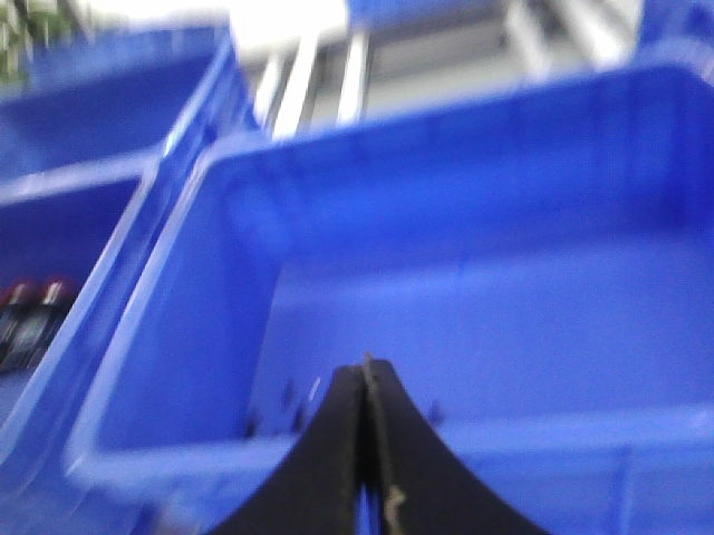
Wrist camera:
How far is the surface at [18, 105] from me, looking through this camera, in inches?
approximately 33.6 inches
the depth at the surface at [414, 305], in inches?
approximately 20.4 inches
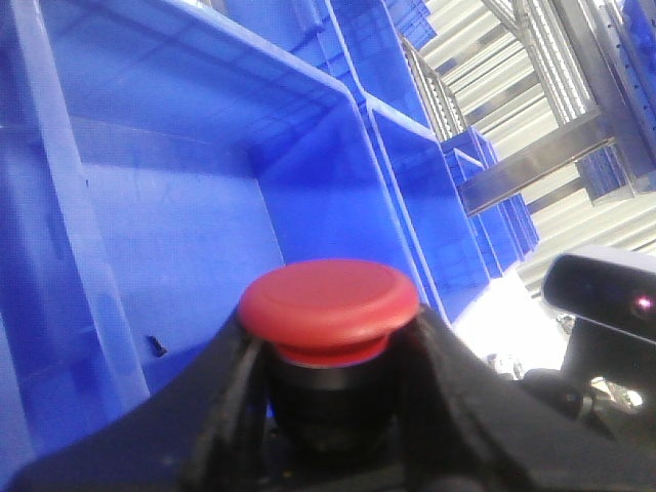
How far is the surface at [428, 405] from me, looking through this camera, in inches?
approximately 3.0 inches
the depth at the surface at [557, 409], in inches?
approximately 6.9 inches
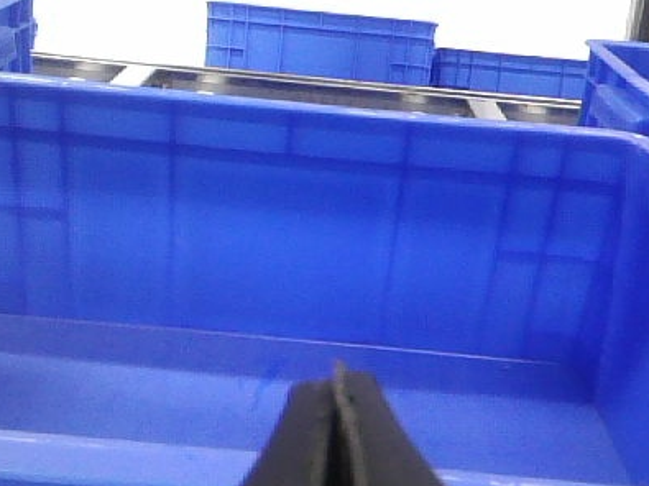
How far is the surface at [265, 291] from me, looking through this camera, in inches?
approximately 20.4 inches
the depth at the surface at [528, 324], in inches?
approximately 20.8 inches
